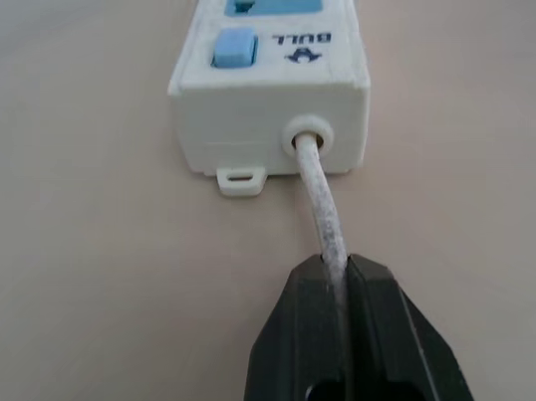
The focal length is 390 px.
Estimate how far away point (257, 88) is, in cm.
11.2
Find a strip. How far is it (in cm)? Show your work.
Location: (270, 89)
Endpoints: (170, 97), (369, 97)
Span in the image = 369 − 170 = 199 px
True span ≈ 5.8 cm
Depth = focal length × true span / span in the image = 390 × 5.8 / 199 = 11.4 cm
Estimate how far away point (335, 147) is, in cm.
12.3
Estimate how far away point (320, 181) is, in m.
0.102
